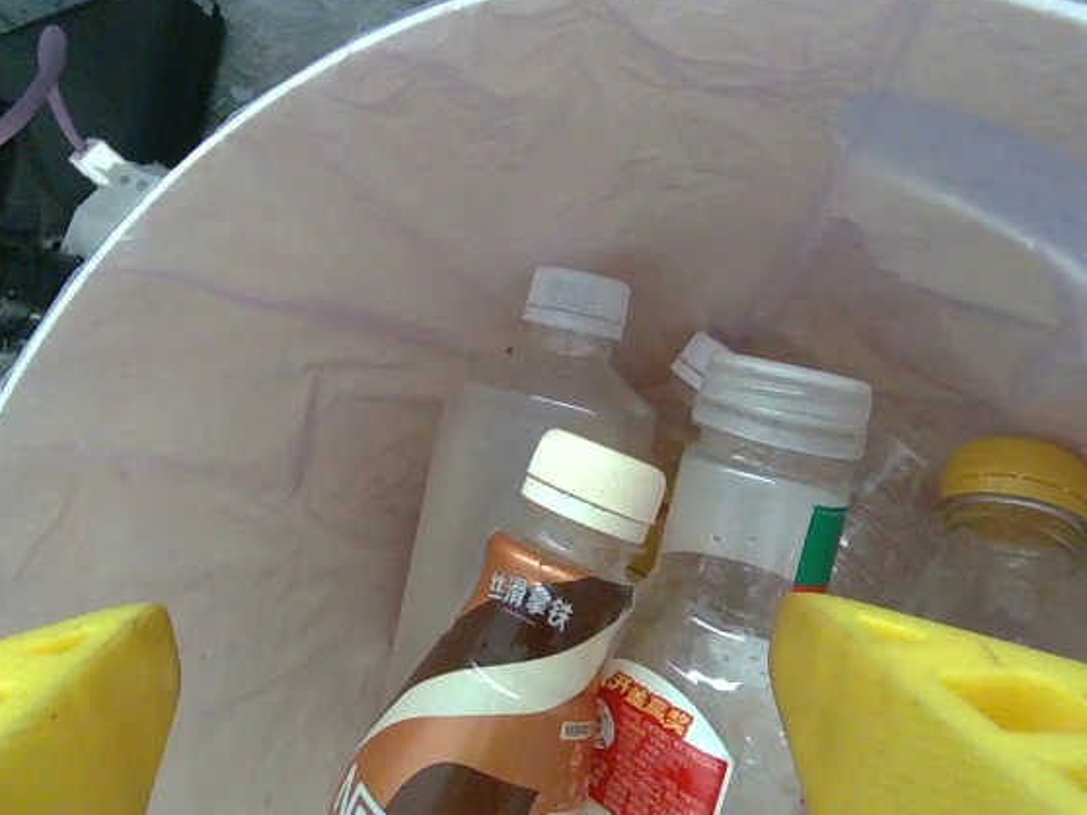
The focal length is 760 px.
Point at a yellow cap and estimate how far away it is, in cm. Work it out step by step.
Pixel: (1029, 468)
Edges: (1014, 494), (1022, 440)
Span in the image = sqrt((1022 - 1014)**2 + (494 - 440)**2) = 55 px
Real span ~ 1.3 cm
Distance from the camera = focal length * real span / span in the image = 760 * 1.3 / 55 = 18.0 cm
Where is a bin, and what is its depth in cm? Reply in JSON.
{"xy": [821, 147], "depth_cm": 15.6}
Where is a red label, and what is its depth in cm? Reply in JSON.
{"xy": [651, 771], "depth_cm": 17.1}
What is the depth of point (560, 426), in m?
0.206
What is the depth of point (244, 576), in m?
0.240
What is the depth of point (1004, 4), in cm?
10.7
